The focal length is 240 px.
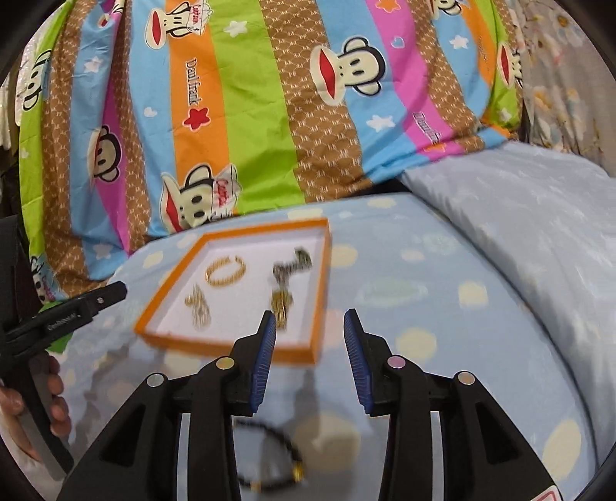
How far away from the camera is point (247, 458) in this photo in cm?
12.4

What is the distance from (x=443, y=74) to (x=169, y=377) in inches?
34.03

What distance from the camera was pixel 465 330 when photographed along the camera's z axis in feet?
0.57

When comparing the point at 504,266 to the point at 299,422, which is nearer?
the point at 299,422

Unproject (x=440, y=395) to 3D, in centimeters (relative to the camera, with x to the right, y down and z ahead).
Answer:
(4.4, 4.6, 6.2)

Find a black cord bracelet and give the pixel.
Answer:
(275, 459)

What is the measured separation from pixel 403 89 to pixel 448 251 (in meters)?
0.46

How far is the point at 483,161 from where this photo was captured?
0.41m

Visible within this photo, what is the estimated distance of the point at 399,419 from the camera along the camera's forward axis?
0.05 metres

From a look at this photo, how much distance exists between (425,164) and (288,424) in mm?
501

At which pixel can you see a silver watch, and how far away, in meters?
(292, 266), 0.292 meters

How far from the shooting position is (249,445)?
13.3 centimetres

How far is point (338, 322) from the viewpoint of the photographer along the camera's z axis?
0.710ft

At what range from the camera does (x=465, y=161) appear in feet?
1.35

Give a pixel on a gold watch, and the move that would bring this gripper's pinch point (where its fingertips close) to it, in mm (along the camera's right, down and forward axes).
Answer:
(281, 306), offset (-30, 12, 115)

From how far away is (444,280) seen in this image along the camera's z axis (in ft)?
0.75

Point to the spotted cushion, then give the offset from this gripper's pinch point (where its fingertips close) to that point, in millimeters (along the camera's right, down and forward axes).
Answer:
(443, 308), offset (126, 10, 70)

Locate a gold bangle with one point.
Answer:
(226,271)

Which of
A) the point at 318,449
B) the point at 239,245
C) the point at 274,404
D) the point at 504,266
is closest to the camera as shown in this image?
the point at 318,449

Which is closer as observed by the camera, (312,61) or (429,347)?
(429,347)

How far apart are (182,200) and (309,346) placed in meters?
0.47

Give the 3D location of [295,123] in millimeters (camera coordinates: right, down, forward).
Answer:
(-31, -308, 477)
